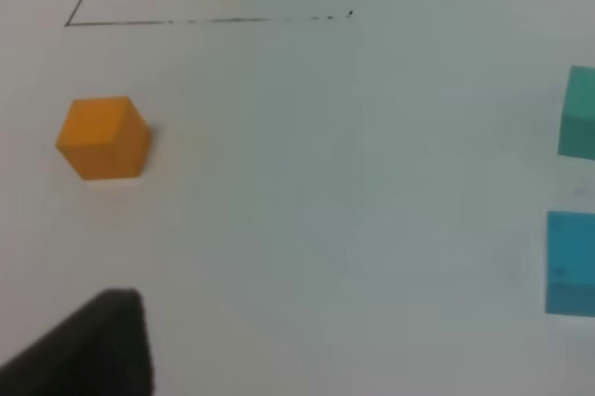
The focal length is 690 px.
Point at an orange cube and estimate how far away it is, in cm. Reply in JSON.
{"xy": [104, 139], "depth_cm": 42.7}
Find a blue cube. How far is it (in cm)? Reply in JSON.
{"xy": [588, 264], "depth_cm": 33.5}
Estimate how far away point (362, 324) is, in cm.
36.6
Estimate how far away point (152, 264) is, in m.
0.409
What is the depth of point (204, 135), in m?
0.468
